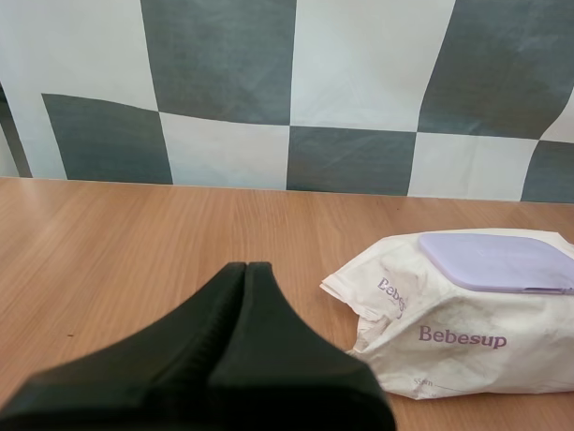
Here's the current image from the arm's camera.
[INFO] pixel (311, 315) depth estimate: 29.2 cm
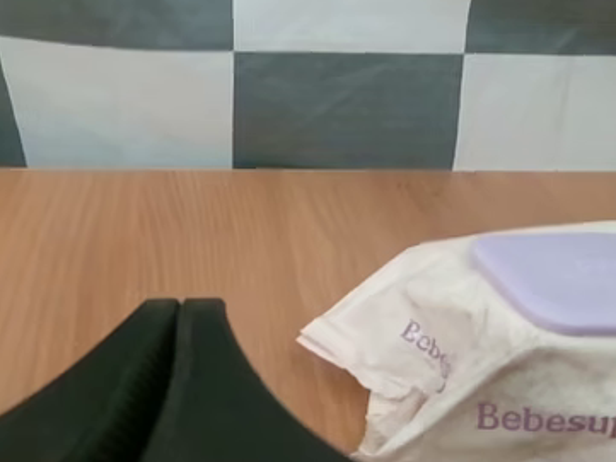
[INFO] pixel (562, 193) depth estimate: 46.5 cm
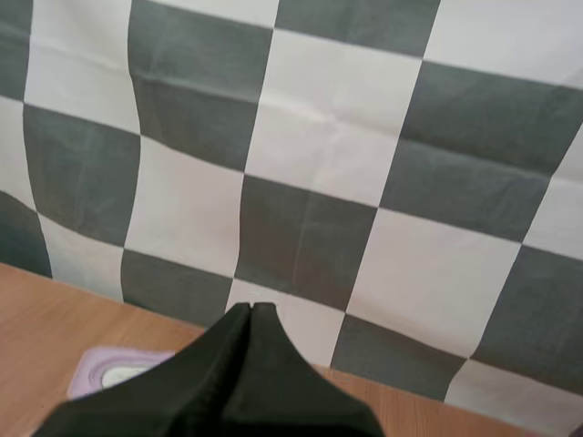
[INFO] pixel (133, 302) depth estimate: 50.8 cm
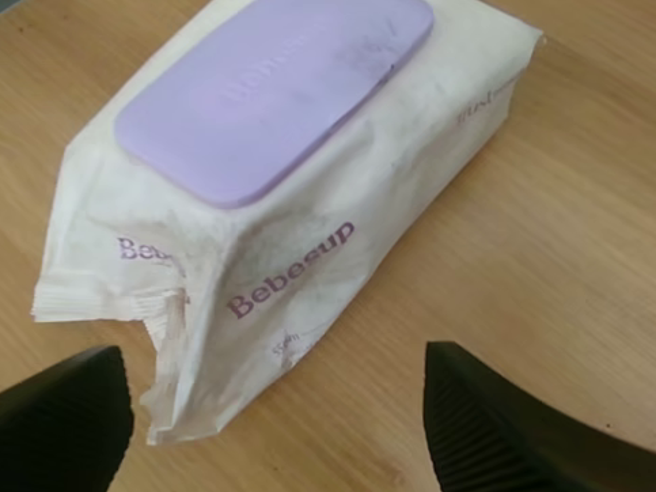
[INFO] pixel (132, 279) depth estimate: 20.1 cm
